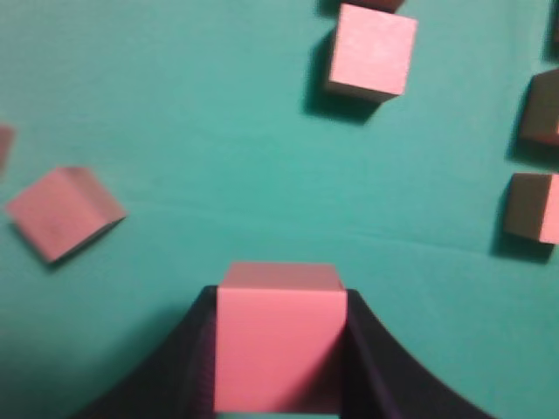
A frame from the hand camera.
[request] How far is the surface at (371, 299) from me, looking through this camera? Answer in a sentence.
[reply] From the viewpoint of this photo, the surface at (371, 299) is 21.5 cm away.
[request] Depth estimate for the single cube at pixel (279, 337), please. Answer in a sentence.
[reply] The single cube at pixel (279, 337) has a depth from the camera of 9.7 cm.
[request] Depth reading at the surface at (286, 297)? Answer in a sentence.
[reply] Seen from the camera, the surface at (286, 297) lies at a depth of 9.8 cm.
